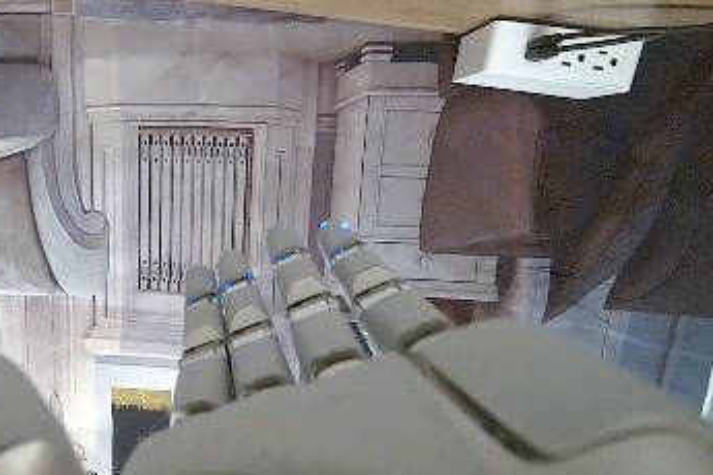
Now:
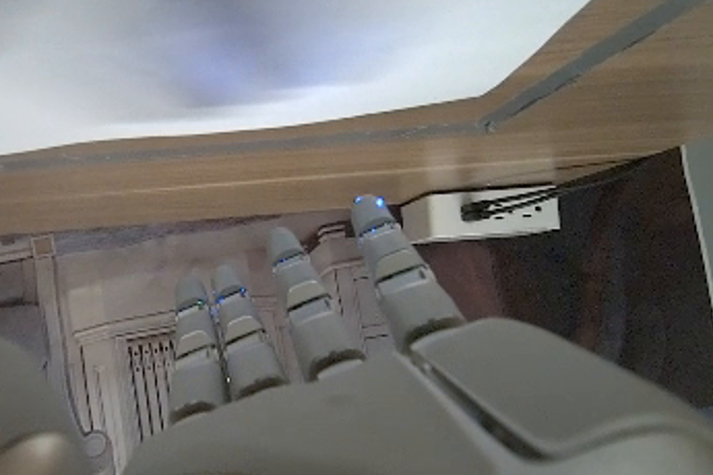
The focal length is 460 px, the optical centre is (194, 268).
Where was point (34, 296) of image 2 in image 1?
[47, 58]
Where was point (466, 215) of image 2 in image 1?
[531, 52]
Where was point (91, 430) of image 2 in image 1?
[91, 209]
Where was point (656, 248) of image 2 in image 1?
out of view
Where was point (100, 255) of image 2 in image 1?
[122, 26]
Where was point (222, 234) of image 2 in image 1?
[257, 29]
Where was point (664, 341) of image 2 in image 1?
[687, 244]
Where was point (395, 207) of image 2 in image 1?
[455, 37]
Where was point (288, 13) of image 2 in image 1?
out of view
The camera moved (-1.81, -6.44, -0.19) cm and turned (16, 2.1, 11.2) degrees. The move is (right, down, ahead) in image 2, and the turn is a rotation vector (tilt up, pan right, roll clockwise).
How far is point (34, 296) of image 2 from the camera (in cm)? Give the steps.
Match in image 1: (47, 58)
Lens distortion: small, but non-square pixels can throw off triangulation
Depth ≈ 57.9 cm
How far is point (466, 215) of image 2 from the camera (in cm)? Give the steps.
Match in image 1: (531, 52)
Lens distortion: small, but non-square pixels can throw off triangulation
Depth ≈ 49.6 cm
